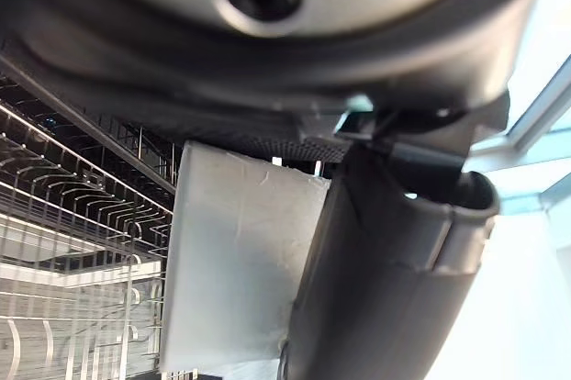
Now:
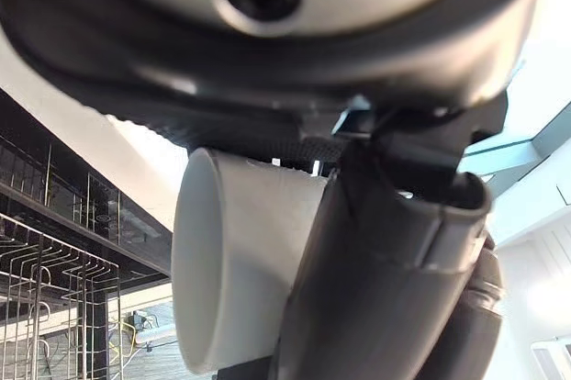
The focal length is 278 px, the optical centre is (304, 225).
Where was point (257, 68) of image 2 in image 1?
on the gripper
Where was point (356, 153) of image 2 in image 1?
on the gripper
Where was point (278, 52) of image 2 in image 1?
on the gripper
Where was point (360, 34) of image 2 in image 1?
on the gripper
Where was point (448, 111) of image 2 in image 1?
on the gripper
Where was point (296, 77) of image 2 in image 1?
on the gripper
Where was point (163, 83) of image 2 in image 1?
on the gripper
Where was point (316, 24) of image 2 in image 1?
on the gripper
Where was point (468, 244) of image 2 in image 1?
on the gripper
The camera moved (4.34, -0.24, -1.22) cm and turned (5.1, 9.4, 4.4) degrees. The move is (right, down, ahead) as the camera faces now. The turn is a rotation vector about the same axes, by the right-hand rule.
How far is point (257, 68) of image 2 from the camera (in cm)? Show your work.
Match in image 1: it moves with the camera, so can't triangulate
Estimated depth ≈ 4.6 cm
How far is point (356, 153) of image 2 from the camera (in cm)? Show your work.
Match in image 1: it moves with the camera, so can't triangulate
Estimated depth ≈ 5.7 cm
